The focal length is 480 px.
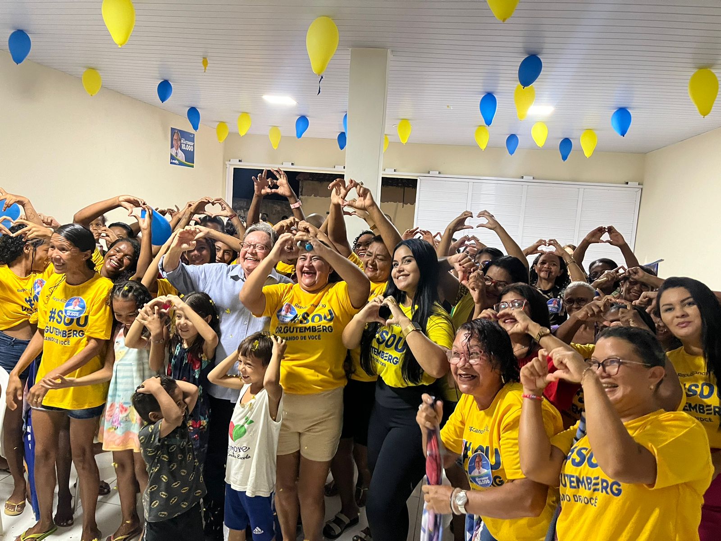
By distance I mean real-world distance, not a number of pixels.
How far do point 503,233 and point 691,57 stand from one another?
2163mm

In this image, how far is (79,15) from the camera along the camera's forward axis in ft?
12.7

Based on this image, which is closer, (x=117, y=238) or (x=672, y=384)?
(x=672, y=384)

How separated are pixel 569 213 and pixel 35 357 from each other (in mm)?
7760

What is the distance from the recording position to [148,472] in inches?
77.2

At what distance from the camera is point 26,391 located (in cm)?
251

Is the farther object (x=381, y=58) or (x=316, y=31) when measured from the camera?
(x=381, y=58)

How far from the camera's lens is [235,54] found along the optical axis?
15.0 ft

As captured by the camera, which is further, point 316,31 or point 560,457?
point 316,31

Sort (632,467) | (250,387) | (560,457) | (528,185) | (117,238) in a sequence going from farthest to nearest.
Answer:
(528,185) → (117,238) → (250,387) → (560,457) → (632,467)

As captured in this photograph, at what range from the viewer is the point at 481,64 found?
170 inches

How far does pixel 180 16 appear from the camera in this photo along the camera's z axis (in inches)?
148

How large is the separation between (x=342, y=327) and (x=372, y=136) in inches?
88.9

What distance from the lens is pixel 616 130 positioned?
537 centimetres

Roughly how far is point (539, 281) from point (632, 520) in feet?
6.94

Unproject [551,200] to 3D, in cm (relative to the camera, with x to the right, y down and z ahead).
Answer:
(322, -118, 810)

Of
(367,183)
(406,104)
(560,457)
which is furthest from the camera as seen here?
(406,104)

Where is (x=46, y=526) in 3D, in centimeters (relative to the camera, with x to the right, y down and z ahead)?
(-150, 122, 229)

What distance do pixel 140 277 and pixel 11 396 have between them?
2.76 feet

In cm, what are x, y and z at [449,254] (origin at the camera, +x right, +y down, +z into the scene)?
(65, -11, 354)

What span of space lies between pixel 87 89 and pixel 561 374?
17.7 ft

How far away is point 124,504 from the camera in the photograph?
7.45 feet

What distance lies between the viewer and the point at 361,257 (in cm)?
267
